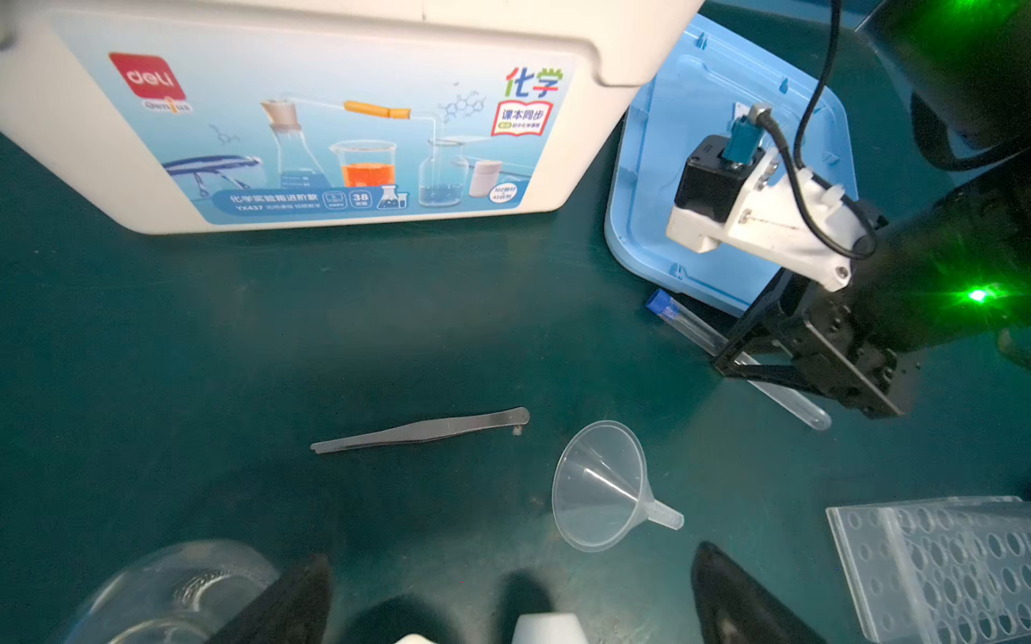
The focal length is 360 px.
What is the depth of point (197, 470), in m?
0.17
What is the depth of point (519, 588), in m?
0.19
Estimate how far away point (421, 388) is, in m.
0.21
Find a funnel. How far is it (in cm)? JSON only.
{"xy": [603, 484], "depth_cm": 21.6}
